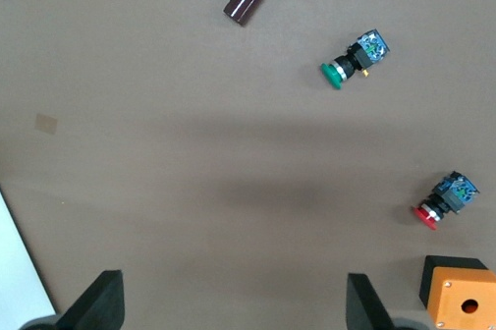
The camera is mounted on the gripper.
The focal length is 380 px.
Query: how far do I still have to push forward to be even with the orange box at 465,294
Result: about 292 mm
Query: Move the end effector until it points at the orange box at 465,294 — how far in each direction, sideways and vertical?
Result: right: 268 mm / down: 166 mm
